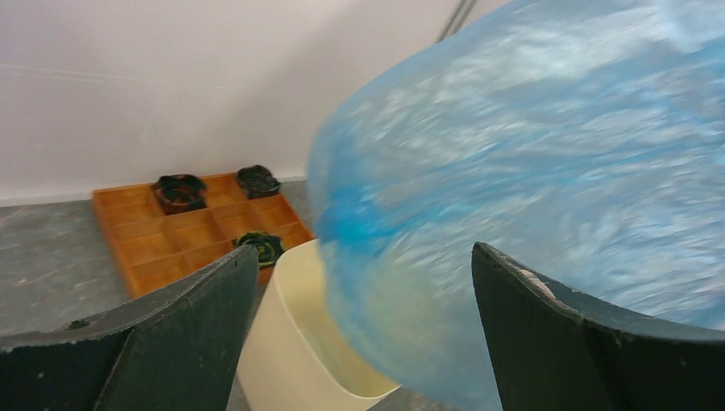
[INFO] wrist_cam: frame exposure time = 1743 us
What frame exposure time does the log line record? 1743 us
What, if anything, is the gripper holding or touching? The gripper appears to be holding a translucent blue plastic bag.
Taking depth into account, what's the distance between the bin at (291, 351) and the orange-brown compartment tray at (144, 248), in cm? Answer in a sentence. The Euclidean distance from the bin at (291, 351) to the orange-brown compartment tray at (144, 248) measures 39.8 cm.
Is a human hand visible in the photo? No, none is visible.
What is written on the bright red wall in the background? The wall in the background is not red but a pale, whitish colour, and no writing is visible on it.
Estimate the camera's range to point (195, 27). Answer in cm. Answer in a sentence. The depth at point (195, 27) is 59.0 cm.
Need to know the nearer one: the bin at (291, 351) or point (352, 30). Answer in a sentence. Comparing the bin at (291, 351) with point (352, 30), the nearer to the camera is the bin at (291, 351).
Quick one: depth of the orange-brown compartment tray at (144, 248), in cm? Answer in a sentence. The orange-brown compartment tray at (144, 248) appears at a camera distance of 64.5 cm.
